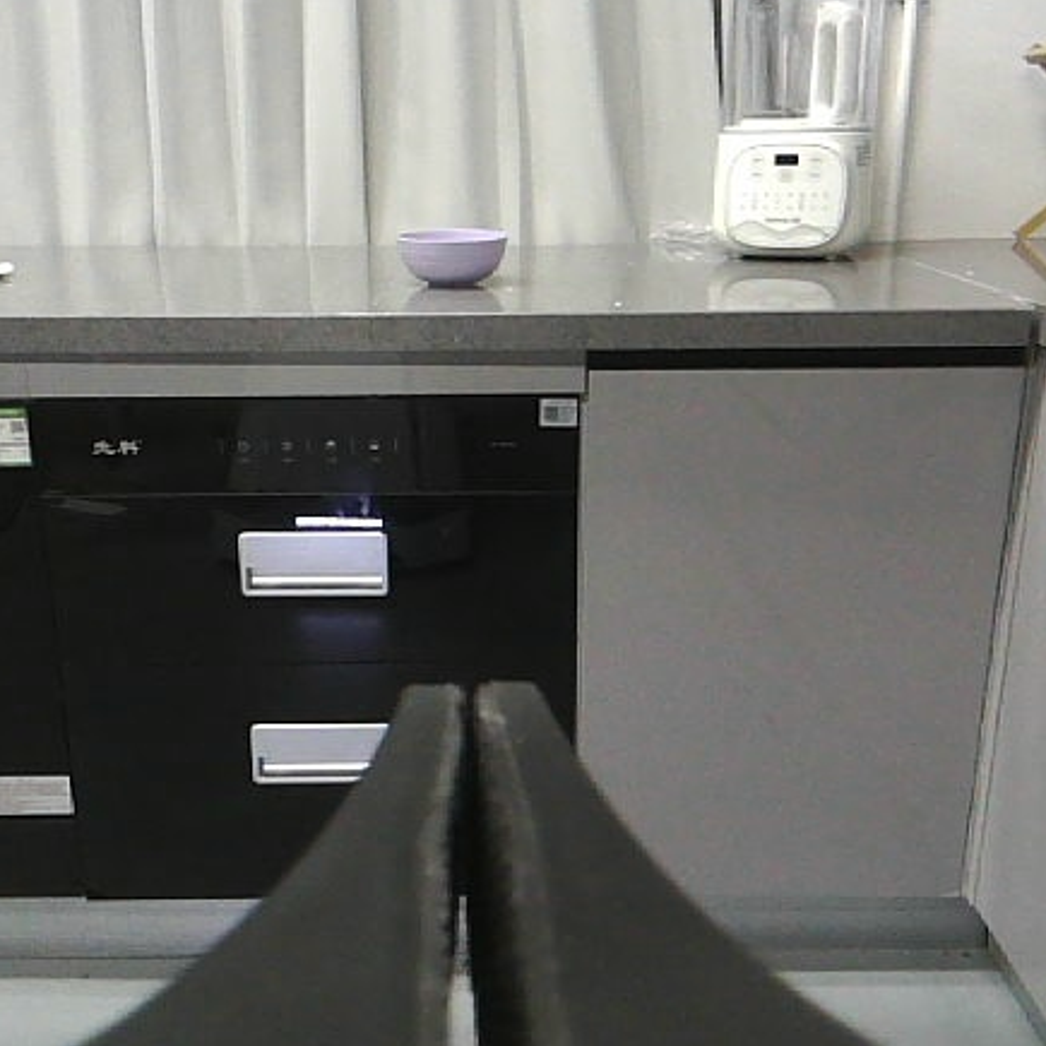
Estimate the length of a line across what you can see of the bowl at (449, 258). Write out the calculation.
Physical size ≈ 11.3 cm
Edges: (402, 258), (501, 258)
Size in the image = 501 − 402 = 99 px
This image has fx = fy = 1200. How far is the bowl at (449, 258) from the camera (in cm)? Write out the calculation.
Depth = focal length × physical size ÷ size in the image = 1200 × 11.3 ÷ 99 = 137.0 cm
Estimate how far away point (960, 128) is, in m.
1.773
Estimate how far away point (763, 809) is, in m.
1.416
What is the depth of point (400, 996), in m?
0.067
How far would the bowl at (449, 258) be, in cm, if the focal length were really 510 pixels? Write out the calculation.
Depth = focal length × physical size ÷ size in the image = 510 × 11.3 ÷ 99 = 58.2 cm
